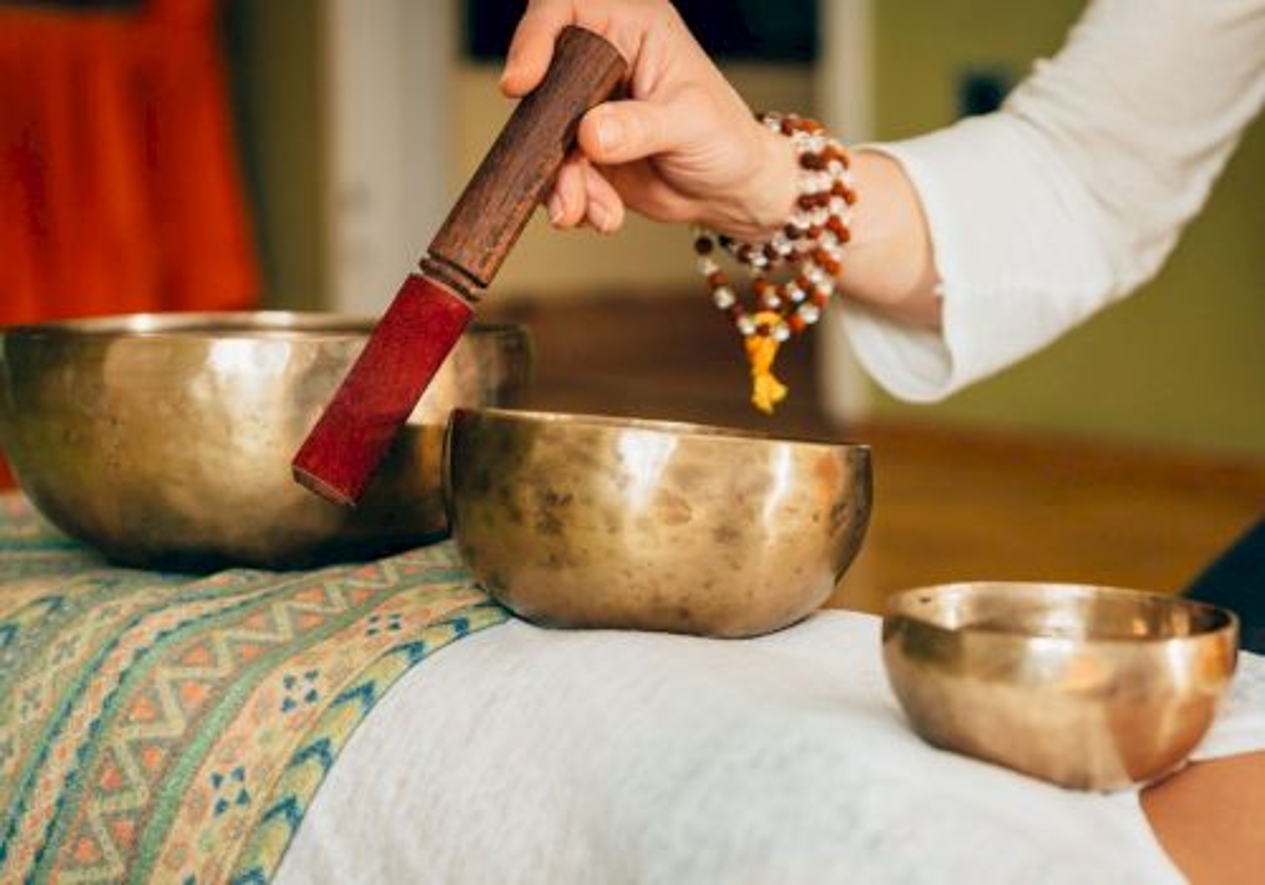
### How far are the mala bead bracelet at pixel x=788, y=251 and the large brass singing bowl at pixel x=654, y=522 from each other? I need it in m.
It's about 0.29 metres.

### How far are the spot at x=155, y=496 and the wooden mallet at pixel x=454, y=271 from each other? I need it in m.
It's about 0.17 metres.

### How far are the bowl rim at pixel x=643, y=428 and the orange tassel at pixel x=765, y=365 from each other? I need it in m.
It's about 0.22 metres.

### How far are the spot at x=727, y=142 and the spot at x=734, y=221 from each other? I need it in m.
It's about 0.07 metres.

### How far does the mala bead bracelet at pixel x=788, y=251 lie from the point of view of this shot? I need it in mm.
Looks like 1255 millimetres.

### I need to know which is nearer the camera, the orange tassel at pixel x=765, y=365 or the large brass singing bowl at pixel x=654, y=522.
the large brass singing bowl

